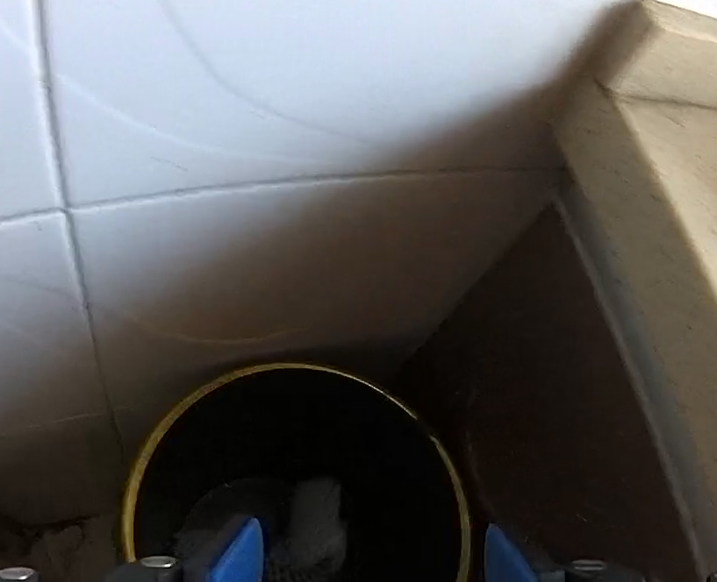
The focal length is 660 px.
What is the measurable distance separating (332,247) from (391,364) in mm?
199

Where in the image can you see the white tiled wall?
(282,35)

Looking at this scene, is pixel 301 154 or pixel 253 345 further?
pixel 253 345

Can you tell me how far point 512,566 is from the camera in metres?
0.110

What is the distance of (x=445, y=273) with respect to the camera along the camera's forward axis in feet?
1.269

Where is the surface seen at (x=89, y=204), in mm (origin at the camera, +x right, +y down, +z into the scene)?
(-105, -36, 239)

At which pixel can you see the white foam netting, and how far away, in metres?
(314, 528), 0.552 metres

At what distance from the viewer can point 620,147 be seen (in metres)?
0.241

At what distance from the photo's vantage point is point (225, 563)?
0.105 meters

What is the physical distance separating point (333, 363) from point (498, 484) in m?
0.153

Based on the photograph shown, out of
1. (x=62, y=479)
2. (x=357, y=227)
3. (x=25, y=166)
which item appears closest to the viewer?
(x=25, y=166)

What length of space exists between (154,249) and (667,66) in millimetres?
231

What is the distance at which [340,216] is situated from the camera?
304 millimetres

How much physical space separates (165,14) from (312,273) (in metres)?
0.192

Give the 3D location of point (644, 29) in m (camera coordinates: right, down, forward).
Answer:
(0.107, -0.103, 0.217)

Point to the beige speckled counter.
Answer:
(703,263)

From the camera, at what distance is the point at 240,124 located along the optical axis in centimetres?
22.8

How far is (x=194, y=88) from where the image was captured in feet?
0.674

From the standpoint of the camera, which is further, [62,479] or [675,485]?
[62,479]

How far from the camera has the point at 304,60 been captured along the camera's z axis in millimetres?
208
